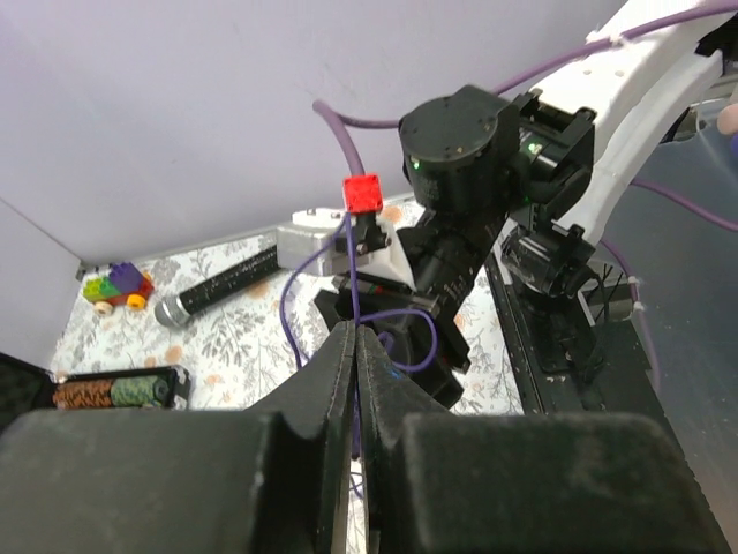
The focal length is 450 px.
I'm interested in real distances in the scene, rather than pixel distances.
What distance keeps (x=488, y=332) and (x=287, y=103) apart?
0.419 metres

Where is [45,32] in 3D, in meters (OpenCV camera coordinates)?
(-0.381, -0.300, 0.542)

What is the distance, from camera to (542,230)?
0.470 meters

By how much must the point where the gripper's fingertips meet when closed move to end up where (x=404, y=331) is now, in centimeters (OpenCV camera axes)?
(2.6, 1.0, 10.4)

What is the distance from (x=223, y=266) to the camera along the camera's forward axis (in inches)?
29.99

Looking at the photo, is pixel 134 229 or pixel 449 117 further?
pixel 134 229

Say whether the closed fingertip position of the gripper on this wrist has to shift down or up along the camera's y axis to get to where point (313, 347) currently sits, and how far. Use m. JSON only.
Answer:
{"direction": "down", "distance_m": 0.074}

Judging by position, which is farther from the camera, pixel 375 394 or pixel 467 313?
pixel 467 313

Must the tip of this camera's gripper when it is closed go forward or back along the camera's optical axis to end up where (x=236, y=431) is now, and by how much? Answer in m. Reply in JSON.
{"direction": "back", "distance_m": 0.116}

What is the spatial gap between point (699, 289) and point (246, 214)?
0.675 m

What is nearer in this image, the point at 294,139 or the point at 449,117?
the point at 449,117

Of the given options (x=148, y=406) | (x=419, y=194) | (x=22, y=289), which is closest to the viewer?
(x=419, y=194)

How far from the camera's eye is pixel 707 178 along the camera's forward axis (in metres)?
0.621

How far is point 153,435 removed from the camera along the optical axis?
3.3 centimetres

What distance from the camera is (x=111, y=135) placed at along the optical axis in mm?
656

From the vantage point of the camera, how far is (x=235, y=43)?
1.865 feet

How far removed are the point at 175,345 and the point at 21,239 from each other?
339 millimetres

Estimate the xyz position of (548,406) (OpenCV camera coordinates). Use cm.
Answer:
(21.3, 14.2, 50.8)

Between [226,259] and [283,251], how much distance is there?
0.551 metres

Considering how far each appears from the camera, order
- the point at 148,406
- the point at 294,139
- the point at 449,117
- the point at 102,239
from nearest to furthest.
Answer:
the point at 449,117
the point at 148,406
the point at 294,139
the point at 102,239

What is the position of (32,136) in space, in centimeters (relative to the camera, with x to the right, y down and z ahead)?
(-47.5, -20.9, 64.8)

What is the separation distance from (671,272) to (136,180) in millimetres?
781

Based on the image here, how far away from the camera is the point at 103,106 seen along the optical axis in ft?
2.037

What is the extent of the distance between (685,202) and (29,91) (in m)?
0.889

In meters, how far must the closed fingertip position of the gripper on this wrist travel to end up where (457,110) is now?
0.177

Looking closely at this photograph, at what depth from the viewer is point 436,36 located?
1.906 feet

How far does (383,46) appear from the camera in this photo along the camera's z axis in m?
0.587
